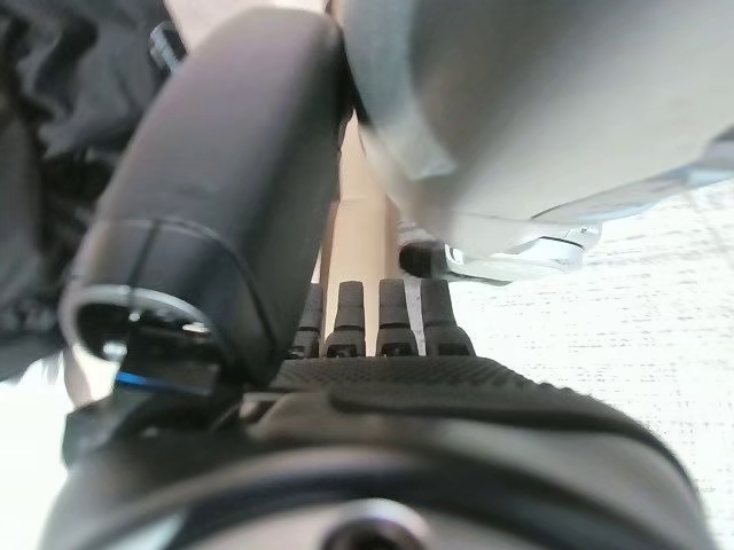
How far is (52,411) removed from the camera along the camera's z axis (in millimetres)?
334

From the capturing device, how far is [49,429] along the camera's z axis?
1.087 ft

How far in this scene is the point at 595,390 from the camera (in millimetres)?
514

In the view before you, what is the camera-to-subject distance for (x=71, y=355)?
347mm
